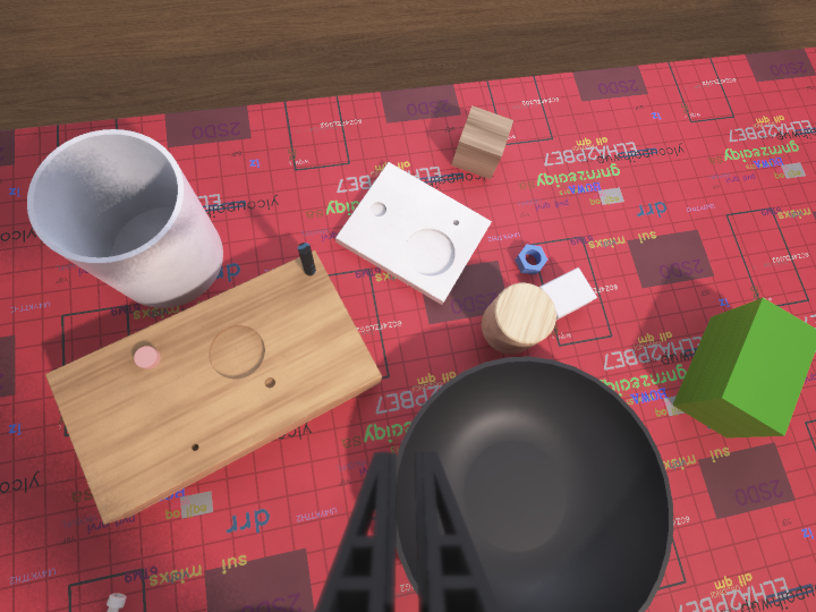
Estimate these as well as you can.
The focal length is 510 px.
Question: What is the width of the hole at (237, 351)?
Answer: Around 34 mm

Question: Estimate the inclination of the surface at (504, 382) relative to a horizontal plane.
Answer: Around 49°

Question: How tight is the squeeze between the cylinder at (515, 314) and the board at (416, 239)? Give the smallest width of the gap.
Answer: Around 29 mm

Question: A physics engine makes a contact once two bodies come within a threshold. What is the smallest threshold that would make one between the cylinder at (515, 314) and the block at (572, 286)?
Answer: Around 6 mm

